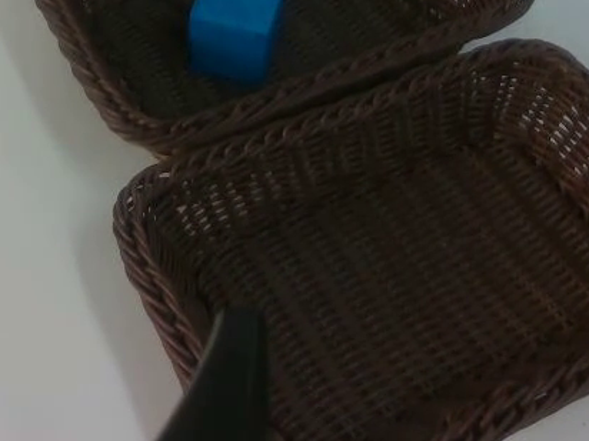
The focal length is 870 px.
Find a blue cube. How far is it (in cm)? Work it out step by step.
Pixel: (235, 13)
Edges: (190, 13), (275, 33)
Span in pixels = √((275 - 190)² + (33 - 13)²) = 87 px
True span ≈ 5.3 cm
Depth = focal length × true span / span in pixels = 870 × 5.3 / 87 = 53.0 cm
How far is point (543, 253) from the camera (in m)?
0.502
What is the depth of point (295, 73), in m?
0.572
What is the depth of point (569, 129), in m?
0.520
